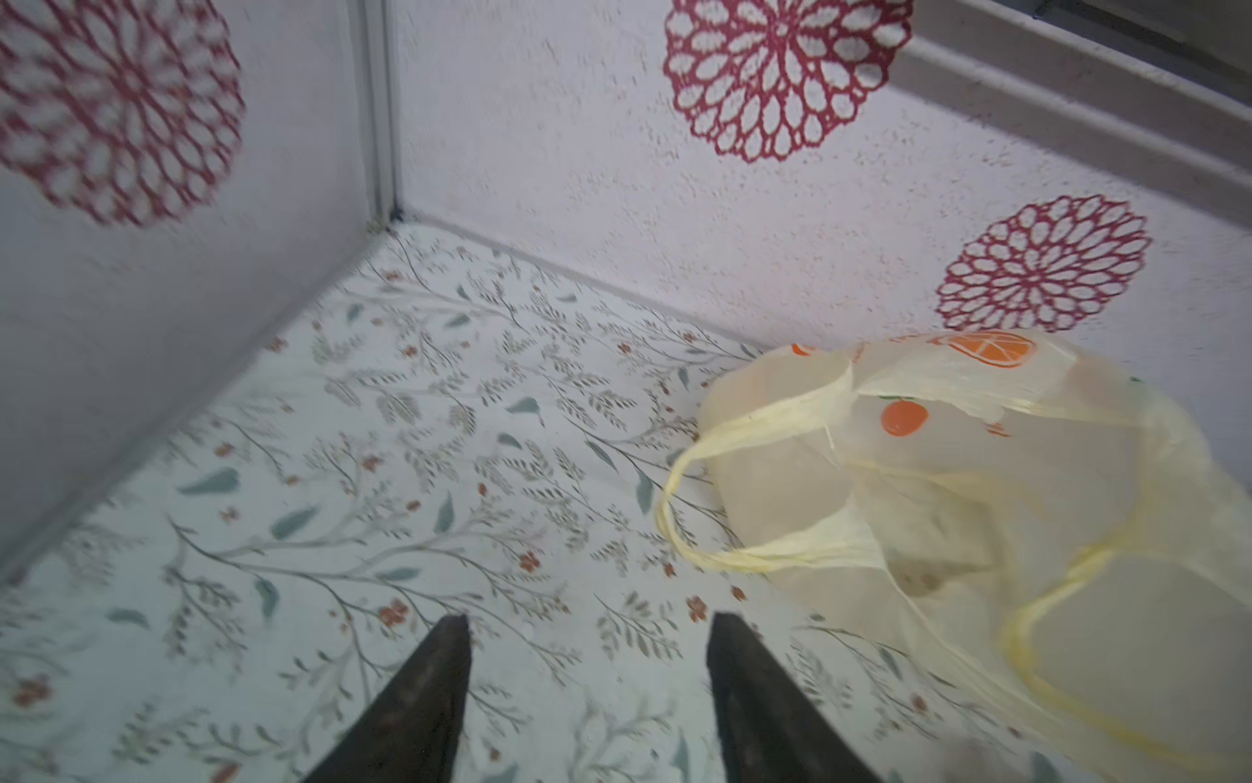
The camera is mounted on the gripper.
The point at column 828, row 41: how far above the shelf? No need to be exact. around 26 centimeters
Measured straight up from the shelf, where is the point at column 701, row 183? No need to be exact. around 13 centimeters
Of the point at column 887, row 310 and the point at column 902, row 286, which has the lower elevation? the point at column 887, row 310
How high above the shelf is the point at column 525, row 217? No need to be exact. around 2 centimeters
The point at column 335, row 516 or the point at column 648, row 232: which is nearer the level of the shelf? the point at column 335, row 516
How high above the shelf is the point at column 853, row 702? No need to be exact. around 0 centimeters
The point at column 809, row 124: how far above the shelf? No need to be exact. around 21 centimeters
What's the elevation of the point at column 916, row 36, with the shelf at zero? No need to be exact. around 29 centimeters
